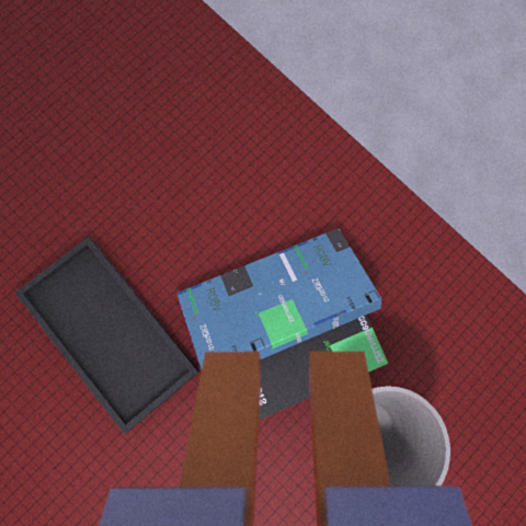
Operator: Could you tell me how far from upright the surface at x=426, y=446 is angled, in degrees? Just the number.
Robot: 7
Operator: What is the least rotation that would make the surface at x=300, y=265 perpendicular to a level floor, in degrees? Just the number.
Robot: 65
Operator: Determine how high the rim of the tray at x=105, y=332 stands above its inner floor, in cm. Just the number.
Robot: 1
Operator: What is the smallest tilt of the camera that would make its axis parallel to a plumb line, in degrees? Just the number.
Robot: 11
